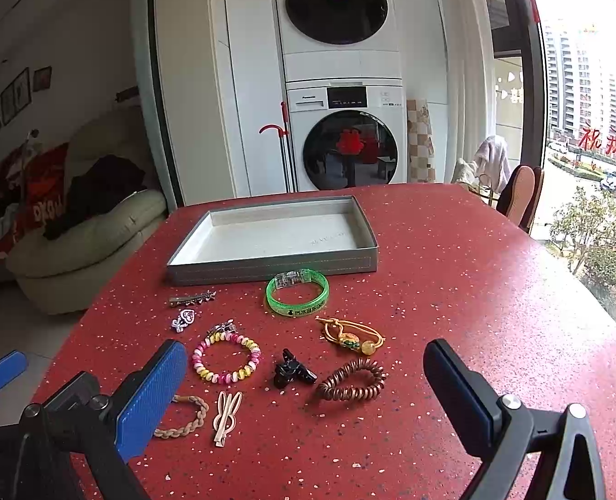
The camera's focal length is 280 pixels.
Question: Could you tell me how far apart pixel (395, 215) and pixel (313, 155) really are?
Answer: 38.4 inches

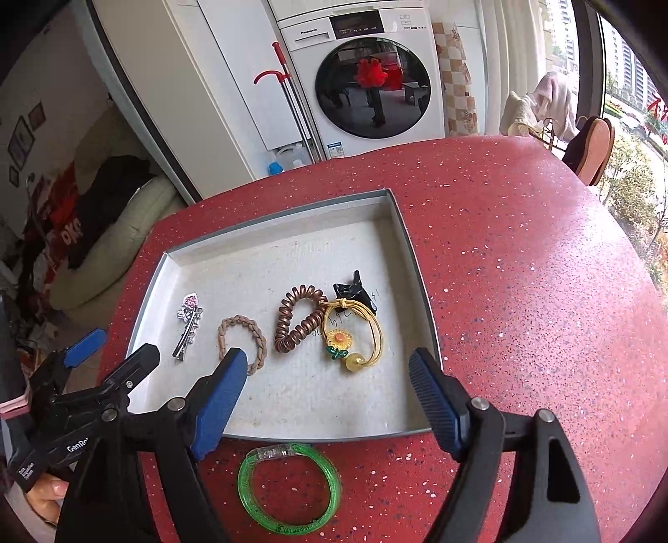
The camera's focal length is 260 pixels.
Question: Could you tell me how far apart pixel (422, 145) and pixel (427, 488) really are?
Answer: 16.2 inches

